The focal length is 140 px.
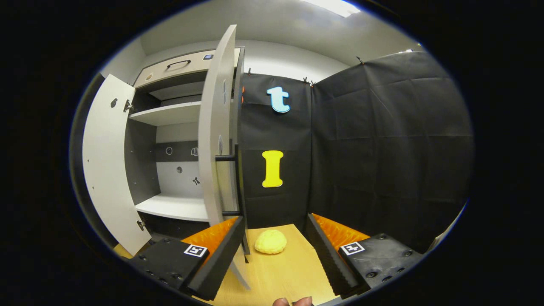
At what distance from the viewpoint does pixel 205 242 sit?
79 mm

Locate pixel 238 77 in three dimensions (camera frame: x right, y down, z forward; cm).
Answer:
(-11.5, -29.7, 37.1)

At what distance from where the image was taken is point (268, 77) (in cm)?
102.0

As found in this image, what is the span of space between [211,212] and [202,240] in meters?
0.075

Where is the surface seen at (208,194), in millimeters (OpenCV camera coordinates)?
(-79, 53, 150)

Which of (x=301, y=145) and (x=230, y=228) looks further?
(x=301, y=145)

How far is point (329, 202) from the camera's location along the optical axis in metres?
0.909

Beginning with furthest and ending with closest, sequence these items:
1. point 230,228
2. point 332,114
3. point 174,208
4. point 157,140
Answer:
point 332,114
point 157,140
point 174,208
point 230,228

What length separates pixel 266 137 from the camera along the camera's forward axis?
3.263ft

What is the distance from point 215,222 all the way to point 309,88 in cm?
137.7

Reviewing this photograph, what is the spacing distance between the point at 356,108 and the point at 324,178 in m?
0.621

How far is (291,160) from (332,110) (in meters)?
0.550

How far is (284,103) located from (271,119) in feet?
0.690

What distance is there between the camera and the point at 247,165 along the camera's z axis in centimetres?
94.7

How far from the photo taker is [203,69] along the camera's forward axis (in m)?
0.351

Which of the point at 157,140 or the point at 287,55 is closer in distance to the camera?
the point at 157,140

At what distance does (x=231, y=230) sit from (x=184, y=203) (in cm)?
56.2

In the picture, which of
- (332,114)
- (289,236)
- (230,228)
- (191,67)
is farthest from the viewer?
(332,114)

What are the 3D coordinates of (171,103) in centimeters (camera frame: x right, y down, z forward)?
(-58.2, -34.7, 56.1)

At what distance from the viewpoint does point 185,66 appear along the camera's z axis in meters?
0.327

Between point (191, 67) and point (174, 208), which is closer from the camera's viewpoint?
point (191, 67)

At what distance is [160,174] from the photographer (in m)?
0.565

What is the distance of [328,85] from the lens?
92.7 centimetres
